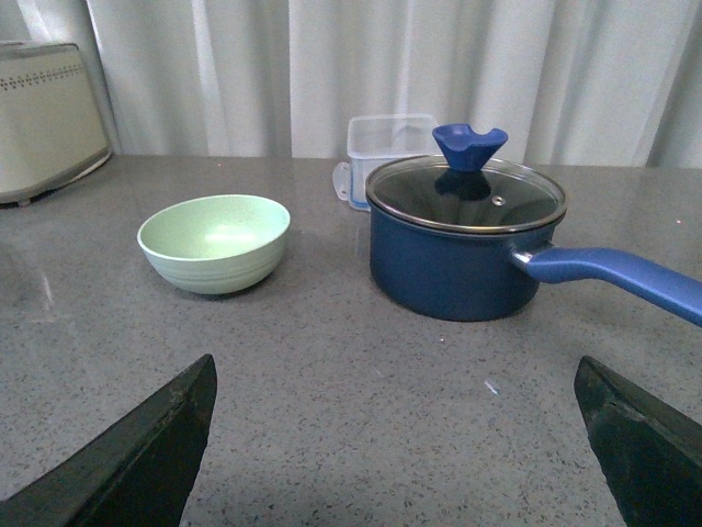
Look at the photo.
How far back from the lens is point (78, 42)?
68.2 cm.

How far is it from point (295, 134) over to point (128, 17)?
30.0 cm.

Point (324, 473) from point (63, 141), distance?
63.8 cm.

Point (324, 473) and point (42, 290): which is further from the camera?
Point (42, 290).

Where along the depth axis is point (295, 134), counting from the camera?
73.9 cm.

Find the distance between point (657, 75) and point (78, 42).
89.1 cm.

